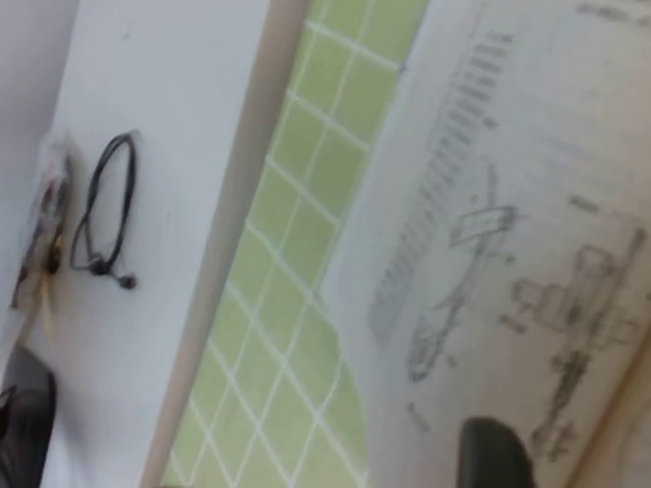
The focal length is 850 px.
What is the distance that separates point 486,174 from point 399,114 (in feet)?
0.474

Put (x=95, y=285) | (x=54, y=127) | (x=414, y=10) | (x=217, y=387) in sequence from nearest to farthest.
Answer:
(x=414, y=10) → (x=217, y=387) → (x=95, y=285) → (x=54, y=127)

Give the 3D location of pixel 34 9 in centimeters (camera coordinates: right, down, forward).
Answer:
(-36.9, -29.8, 109.4)

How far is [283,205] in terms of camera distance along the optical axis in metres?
0.484

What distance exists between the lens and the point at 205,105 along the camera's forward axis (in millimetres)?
628

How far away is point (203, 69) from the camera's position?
0.646 metres

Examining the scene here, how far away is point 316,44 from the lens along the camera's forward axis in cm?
48.5

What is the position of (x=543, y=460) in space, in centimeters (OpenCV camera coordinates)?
(5.8, 5.7, 22.8)

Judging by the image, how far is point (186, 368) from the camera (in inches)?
23.01

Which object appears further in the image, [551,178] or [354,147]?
[354,147]

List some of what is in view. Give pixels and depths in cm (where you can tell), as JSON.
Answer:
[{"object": "page", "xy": [534, 181], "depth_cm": 23.3}, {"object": "black cable", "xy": [102, 208]}]

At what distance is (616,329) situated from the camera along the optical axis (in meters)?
0.217

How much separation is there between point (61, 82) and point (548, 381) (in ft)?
3.371

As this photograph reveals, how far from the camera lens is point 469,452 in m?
0.105

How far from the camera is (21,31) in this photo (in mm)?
1097

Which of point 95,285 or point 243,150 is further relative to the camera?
point 95,285

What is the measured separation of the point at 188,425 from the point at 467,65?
1.044ft

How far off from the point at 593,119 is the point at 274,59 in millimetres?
365
